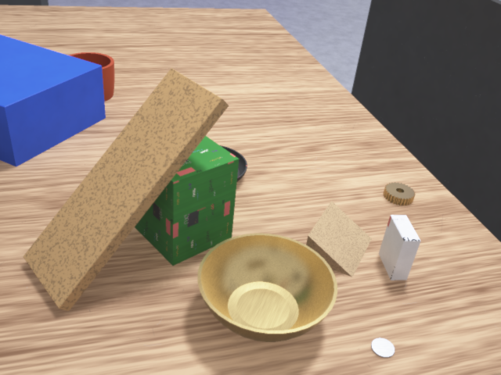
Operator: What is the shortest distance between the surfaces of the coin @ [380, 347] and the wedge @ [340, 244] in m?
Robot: ~0.080 metres
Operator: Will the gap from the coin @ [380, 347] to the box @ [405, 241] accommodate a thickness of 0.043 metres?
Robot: yes
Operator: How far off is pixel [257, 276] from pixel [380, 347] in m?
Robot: ~0.132 metres
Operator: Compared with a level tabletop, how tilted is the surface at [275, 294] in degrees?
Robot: ~1°
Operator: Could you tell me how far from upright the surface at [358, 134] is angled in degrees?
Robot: ~90°
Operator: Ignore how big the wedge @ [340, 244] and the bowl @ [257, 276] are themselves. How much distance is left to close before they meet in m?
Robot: ~0.030 metres
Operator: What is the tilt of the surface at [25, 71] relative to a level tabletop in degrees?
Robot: ~0°
